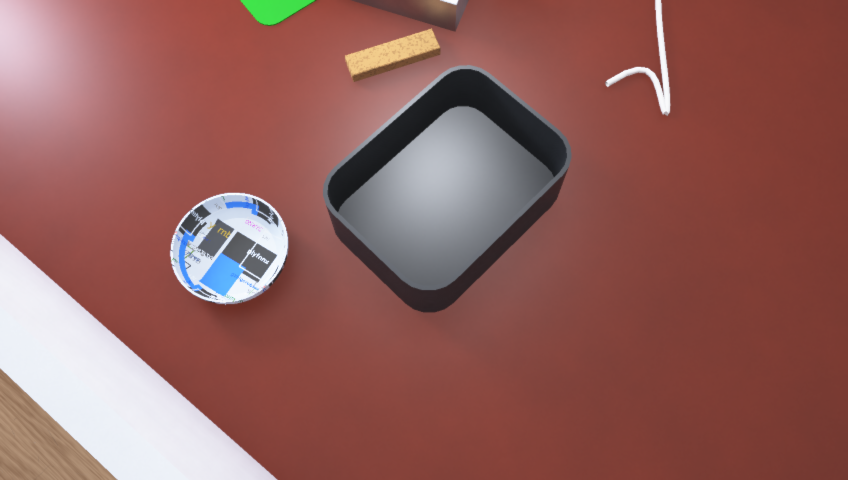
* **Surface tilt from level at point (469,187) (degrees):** 0
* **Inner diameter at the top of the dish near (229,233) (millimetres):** 102
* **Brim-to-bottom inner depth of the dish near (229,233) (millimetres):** 25
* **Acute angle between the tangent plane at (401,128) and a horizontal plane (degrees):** 90
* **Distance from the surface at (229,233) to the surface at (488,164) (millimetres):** 258
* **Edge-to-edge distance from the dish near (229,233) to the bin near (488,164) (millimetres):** 42
